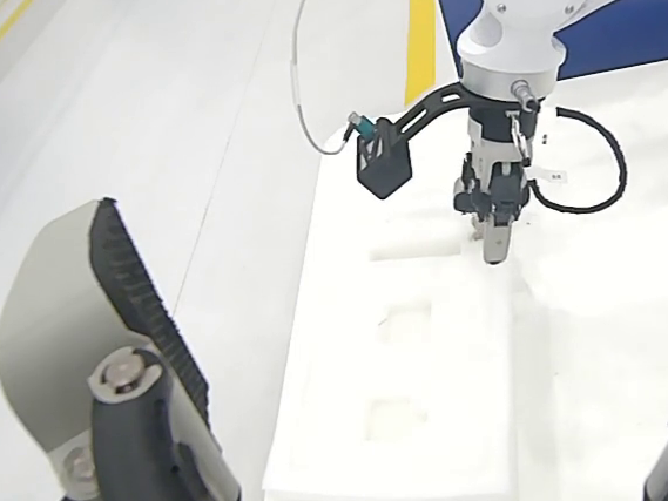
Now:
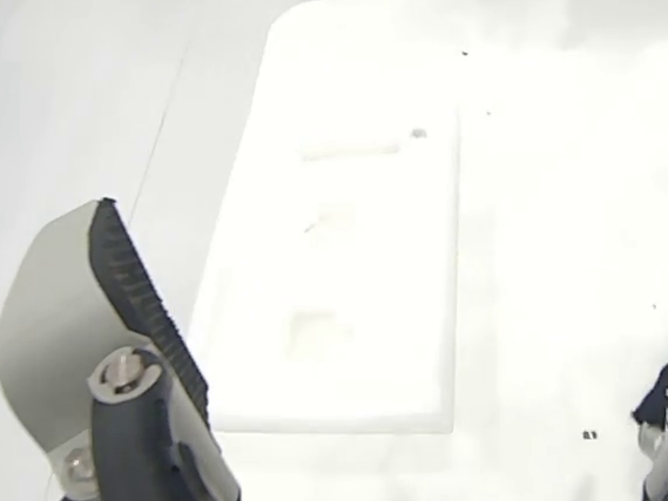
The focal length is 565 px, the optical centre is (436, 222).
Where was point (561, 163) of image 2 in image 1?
[599, 268]
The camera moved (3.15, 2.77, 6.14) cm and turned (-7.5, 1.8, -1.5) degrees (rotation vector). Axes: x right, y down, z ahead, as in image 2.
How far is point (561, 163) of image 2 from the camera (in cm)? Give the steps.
Same point in image 1: (599, 268)
Lens distortion: small
Without the rotation = (599, 268) rotated by (7.5, -1.8, 1.5) degrees = (579, 198)
Parallax in y = 198 - 163 = 35 px
Pixels from centre = 198 - 222 = -24 px
Depth = (focal length * move down - pixels from centre * move ahead) / parallax = (565 * 2.77 - (-24) * 6.14) / 35 = (1565.05 - (-147.36)) / 35 = 1712.41 / 35 = 48.9 cm
